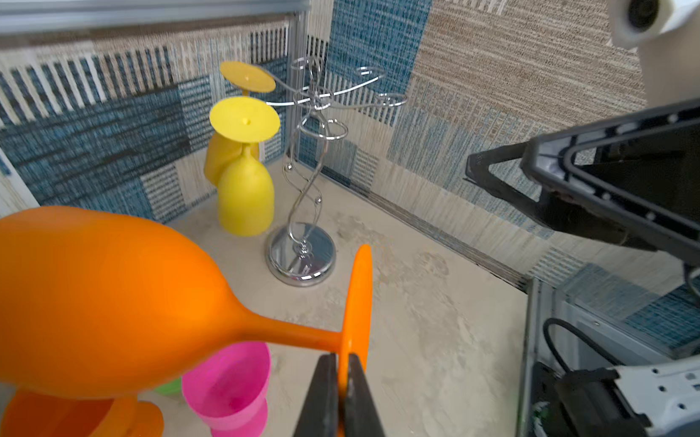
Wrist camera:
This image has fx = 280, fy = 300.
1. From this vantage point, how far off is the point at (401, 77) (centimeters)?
I'd estimate 62.0 centimeters.
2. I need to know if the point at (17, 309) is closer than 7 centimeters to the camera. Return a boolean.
false
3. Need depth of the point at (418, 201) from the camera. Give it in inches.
About 30.1 inches from the camera.
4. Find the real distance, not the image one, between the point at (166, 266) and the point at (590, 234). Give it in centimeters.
Close to 23.8 centimeters.
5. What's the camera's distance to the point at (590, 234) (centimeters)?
Roughly 18.6 centimeters from the viewpoint.
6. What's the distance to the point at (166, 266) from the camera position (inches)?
4.4 inches, roughly.
